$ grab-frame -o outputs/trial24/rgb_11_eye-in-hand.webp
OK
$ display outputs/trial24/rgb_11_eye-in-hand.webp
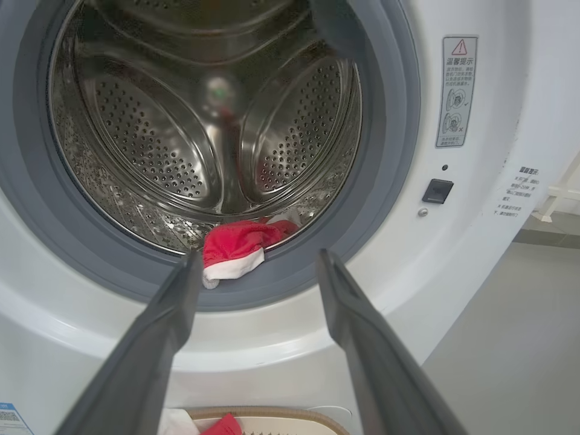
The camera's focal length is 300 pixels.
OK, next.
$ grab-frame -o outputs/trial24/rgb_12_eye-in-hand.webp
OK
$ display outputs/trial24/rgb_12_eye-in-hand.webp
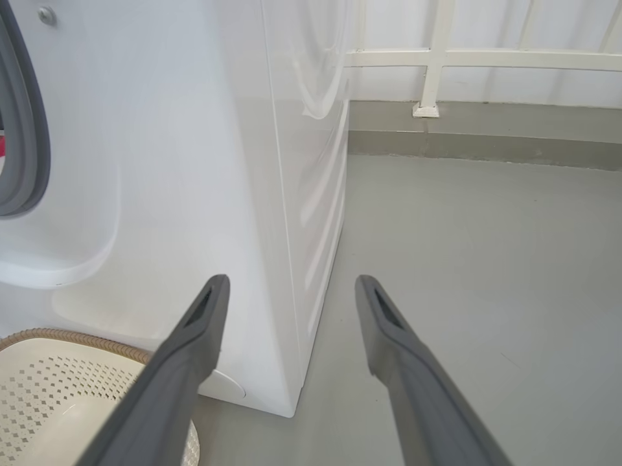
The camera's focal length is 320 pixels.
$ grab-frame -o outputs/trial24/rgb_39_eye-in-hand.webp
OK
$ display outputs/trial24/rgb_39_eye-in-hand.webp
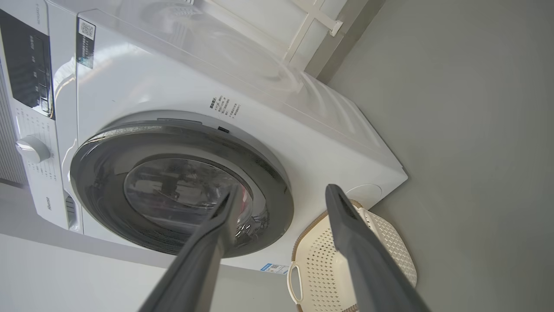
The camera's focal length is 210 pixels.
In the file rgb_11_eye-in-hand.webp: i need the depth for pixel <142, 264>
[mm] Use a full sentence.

The distance from the camera to pixel <142, 264> is 295 mm.

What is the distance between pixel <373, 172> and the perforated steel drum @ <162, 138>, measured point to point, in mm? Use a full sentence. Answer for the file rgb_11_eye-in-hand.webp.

The distance of pixel <373, 172> from the perforated steel drum @ <162, 138> is about 424 mm.

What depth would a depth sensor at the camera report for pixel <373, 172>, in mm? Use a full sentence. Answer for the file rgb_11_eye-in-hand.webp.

Pixel <373, 172> sits 264 mm from the camera.

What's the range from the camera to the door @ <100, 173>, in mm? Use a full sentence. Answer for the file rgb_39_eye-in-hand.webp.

The door @ <100, 173> appears at a camera distance of 411 mm.

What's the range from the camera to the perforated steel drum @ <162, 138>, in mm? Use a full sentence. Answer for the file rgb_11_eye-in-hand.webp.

The camera sees the perforated steel drum @ <162, 138> at a depth of 530 mm.

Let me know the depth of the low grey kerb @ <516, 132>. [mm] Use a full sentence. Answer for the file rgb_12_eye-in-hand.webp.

Relative to the camera, the low grey kerb @ <516, 132> sits at a depth of 864 mm.

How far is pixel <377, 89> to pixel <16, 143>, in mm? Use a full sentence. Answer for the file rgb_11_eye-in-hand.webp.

The direct distance between pixel <377, 89> and pixel <16, 143> works out to 272 mm.

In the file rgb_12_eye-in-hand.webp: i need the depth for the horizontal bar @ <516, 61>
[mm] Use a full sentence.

The picture puts the horizontal bar @ <516, 61> at a depth of 821 mm.

